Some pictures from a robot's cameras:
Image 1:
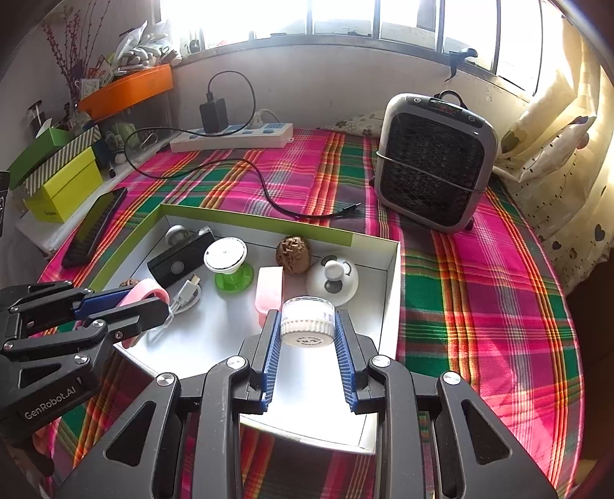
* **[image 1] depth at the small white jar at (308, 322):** 10.3 cm
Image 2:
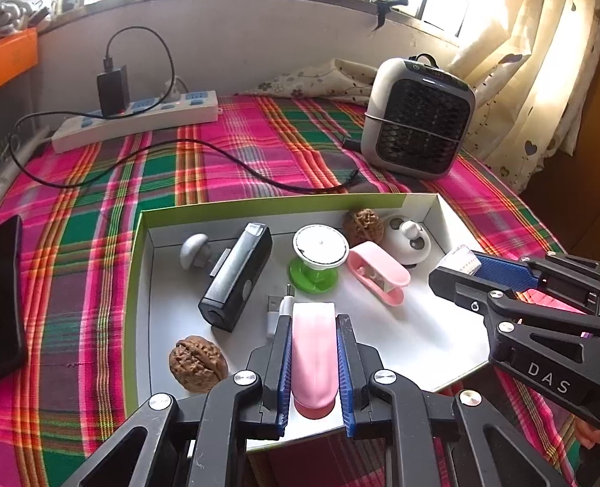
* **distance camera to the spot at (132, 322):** 11.9 cm
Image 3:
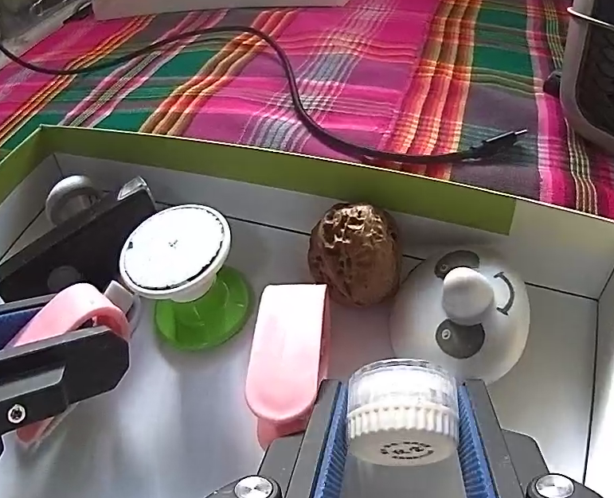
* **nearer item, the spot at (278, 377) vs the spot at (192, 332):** the spot at (278, 377)
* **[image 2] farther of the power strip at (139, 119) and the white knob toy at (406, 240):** the power strip
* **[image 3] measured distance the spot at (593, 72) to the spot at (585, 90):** 1.0 cm
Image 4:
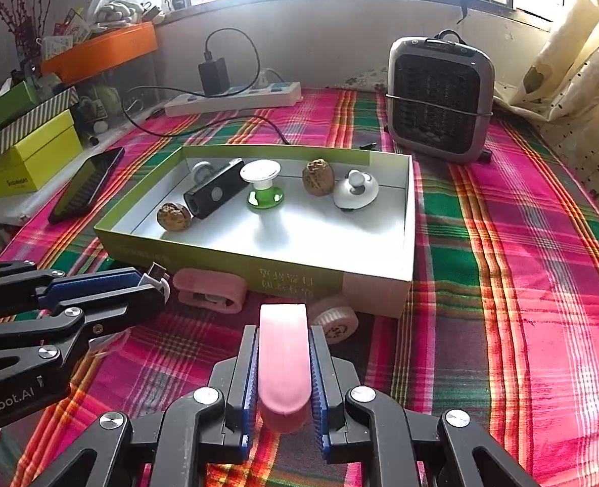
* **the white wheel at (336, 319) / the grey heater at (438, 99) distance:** 25.5 cm
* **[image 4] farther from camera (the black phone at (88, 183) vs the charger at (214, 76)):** the charger
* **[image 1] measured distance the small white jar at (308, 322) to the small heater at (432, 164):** 18.4 cm
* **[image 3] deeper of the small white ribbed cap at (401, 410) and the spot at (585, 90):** the spot at (585, 90)
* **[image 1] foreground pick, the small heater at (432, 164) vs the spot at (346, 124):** the small heater at (432, 164)
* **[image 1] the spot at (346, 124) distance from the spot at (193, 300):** 42.5 cm
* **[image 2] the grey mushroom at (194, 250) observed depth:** 16.2 cm
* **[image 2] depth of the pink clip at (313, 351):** 9.8 cm
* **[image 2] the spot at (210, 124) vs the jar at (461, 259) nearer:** the jar at (461, 259)
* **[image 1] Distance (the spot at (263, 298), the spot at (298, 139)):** 35.8 cm
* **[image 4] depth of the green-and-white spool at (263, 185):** 25.9 cm
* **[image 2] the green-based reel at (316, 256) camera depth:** 15.9 cm
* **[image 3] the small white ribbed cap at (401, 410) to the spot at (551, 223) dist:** 7.0 cm
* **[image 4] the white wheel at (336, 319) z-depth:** 15.6 cm
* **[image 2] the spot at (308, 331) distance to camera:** 10.4 cm
